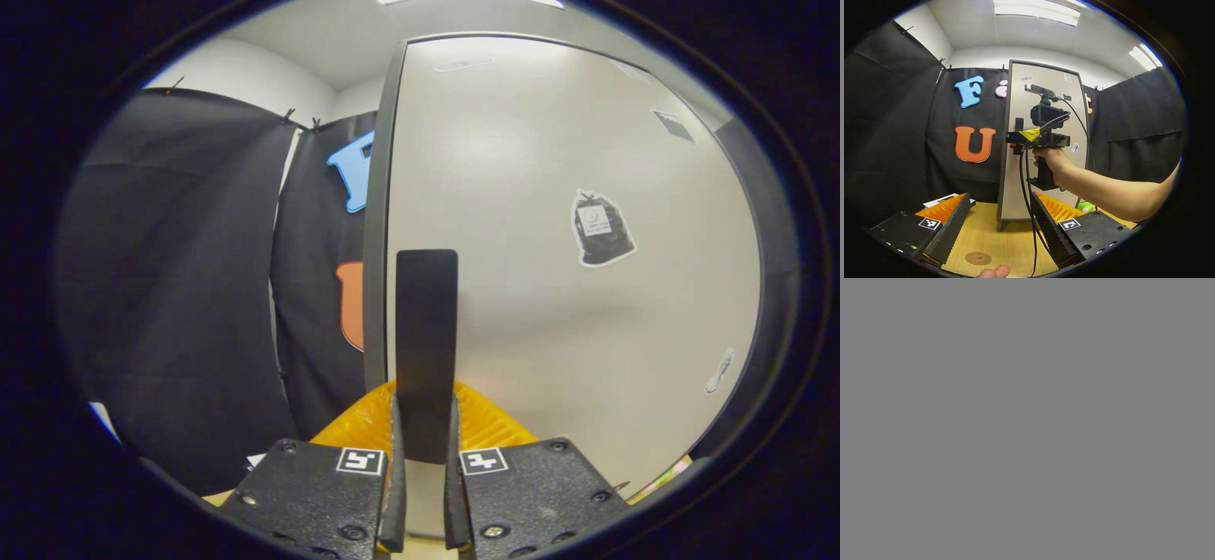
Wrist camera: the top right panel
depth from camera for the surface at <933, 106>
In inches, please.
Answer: 28.9
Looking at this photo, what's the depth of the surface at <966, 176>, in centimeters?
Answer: 74.2
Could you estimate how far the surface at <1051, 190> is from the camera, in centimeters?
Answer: 45.7
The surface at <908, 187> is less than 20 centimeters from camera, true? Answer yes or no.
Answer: no
